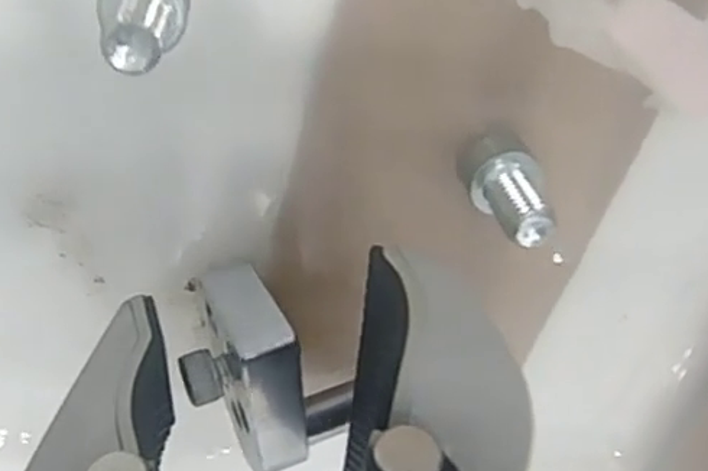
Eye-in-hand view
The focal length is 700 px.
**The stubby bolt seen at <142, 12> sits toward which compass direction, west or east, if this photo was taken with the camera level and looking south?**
east

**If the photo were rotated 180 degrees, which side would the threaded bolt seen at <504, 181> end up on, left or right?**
left

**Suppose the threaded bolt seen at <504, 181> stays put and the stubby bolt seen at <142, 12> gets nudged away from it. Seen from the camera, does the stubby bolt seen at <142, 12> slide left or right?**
left

